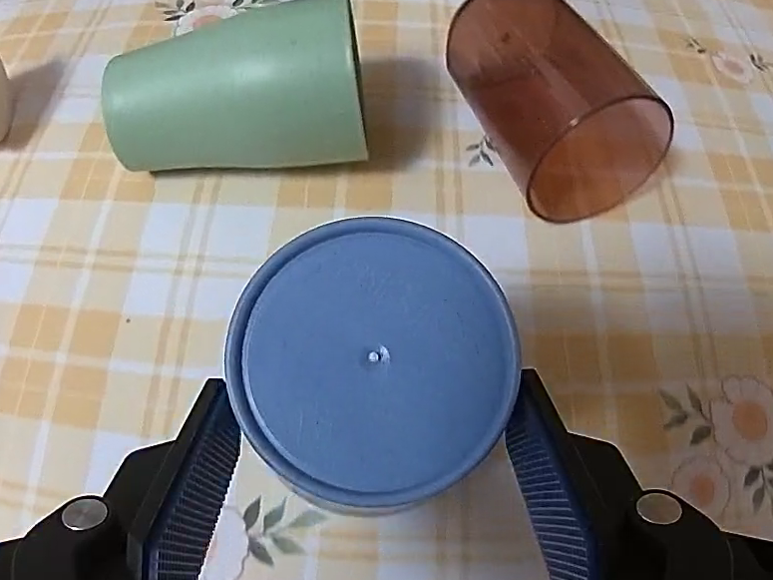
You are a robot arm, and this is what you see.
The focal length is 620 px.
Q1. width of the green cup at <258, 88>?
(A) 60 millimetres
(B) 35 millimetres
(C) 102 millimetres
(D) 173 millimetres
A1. A

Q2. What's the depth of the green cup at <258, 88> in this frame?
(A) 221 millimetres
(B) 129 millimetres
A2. A

